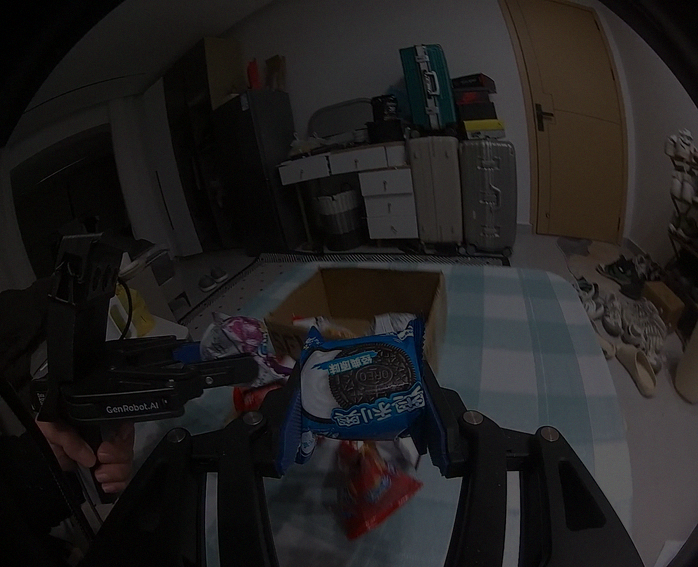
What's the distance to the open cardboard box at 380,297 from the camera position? 40.9 cm
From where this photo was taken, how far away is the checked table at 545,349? 31.9 cm
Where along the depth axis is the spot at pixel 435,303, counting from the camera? 28.3 cm
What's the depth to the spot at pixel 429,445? 8.2 cm
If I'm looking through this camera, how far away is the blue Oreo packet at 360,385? 9.9 cm
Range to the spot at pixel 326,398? 9.5 cm
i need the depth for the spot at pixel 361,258 184.6 cm
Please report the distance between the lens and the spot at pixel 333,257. 194.8 cm
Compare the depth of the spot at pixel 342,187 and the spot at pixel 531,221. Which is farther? the spot at pixel 342,187
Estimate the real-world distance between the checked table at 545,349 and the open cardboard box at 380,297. 26.6 cm
